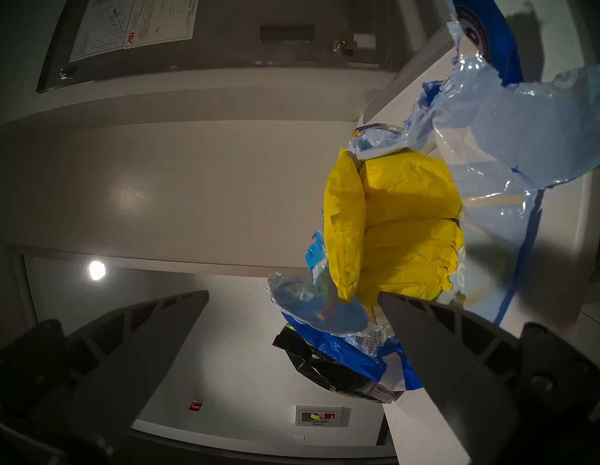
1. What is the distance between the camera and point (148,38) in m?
roughly 0.366 meters
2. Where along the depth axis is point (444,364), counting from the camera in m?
roughly 0.072 meters
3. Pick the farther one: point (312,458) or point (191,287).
point (191,287)
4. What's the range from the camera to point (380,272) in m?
roughly 0.213 meters
